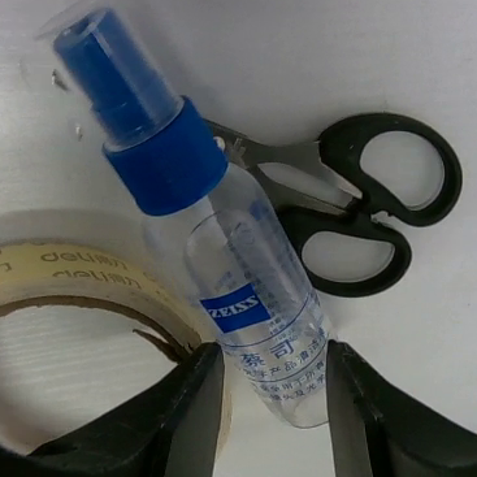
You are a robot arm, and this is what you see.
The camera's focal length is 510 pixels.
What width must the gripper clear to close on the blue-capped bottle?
Around 31 millimetres.
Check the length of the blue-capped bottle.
Around 119 millimetres.
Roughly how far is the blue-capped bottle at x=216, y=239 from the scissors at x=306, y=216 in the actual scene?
Around 37 millimetres.
